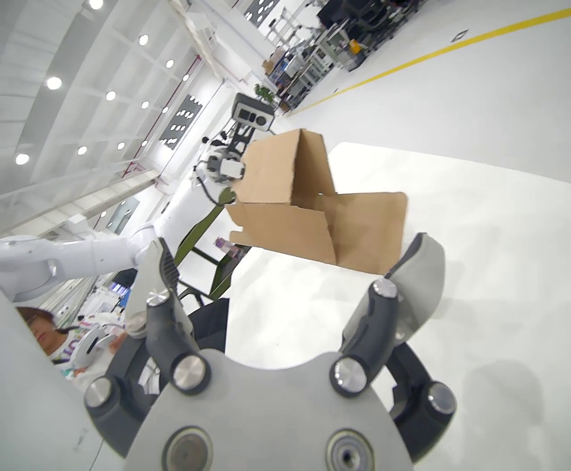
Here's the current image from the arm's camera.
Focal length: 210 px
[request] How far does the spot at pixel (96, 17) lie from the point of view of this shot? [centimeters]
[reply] 304.1 cm.
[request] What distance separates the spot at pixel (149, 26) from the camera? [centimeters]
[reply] Roughly 399.9 cm from the viewpoint.
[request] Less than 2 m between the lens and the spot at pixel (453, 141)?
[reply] Yes
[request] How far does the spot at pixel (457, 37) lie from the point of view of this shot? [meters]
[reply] It's about 1.535 m away.
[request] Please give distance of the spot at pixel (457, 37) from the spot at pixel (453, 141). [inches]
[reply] Close to 50.3 in.
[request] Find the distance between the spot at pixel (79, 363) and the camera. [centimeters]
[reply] I'd say 71.8 cm.
